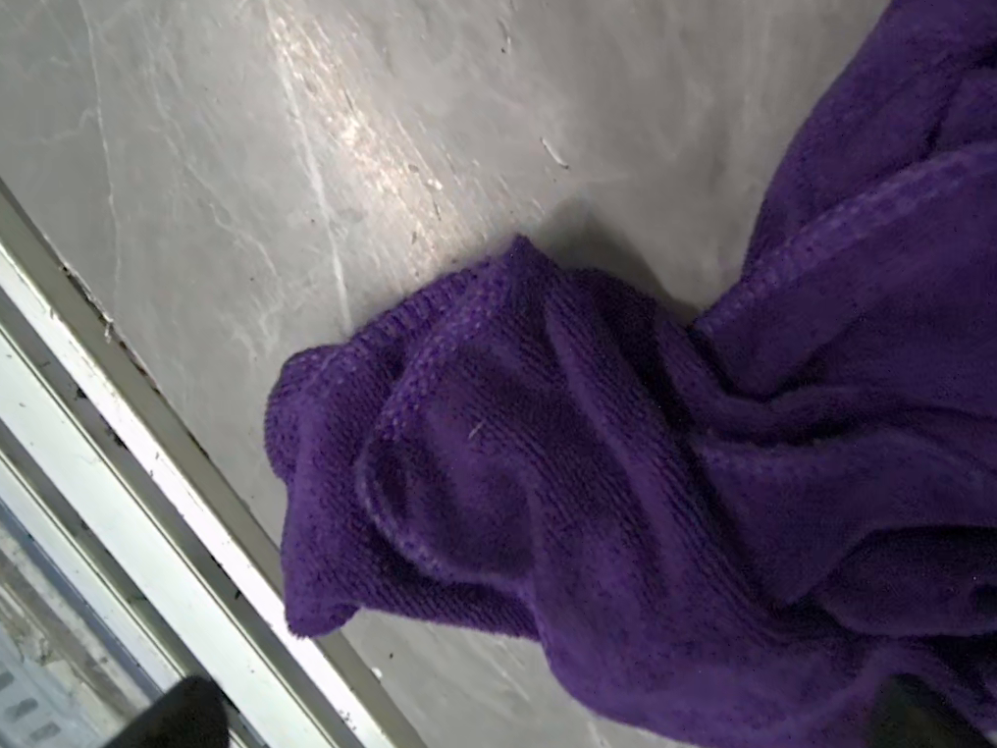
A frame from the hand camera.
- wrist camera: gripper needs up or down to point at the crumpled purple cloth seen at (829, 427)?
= up
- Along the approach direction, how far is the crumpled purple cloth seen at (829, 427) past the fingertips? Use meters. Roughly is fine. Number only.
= 0.04
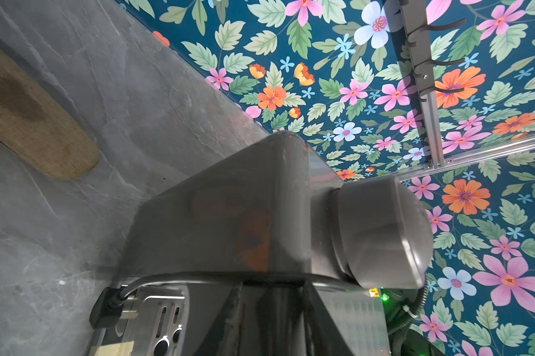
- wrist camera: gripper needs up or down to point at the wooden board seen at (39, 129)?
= up
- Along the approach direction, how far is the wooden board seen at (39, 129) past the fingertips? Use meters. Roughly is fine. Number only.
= 0.15
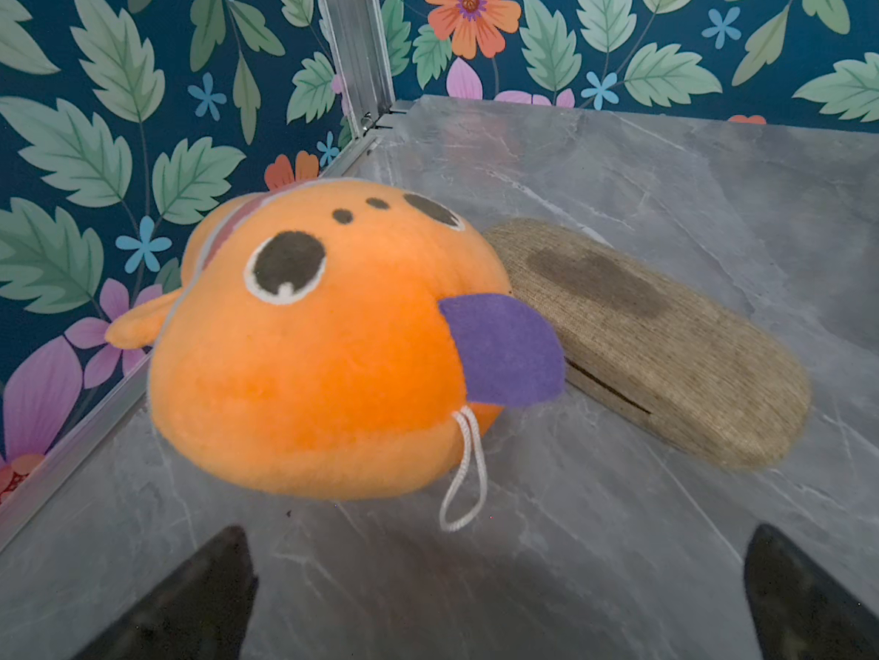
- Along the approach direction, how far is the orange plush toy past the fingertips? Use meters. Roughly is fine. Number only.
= 0.05
